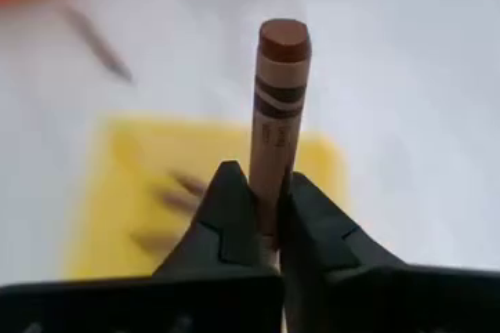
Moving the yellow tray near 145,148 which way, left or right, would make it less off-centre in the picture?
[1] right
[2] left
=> 1
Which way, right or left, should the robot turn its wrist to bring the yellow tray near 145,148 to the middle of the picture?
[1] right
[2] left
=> 2
